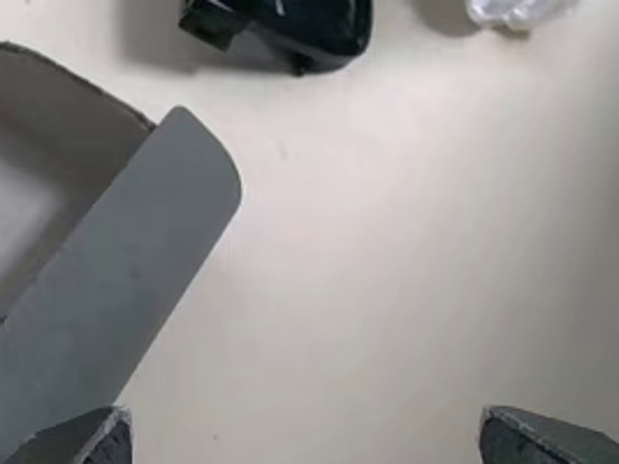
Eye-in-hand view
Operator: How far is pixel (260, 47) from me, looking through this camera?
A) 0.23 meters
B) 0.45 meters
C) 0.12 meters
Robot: A)
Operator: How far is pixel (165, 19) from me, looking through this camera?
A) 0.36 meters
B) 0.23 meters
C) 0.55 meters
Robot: B)
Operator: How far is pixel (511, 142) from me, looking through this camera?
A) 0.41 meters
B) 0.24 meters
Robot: B)
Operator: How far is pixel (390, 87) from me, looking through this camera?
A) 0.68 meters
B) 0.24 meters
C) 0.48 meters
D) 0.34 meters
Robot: B)
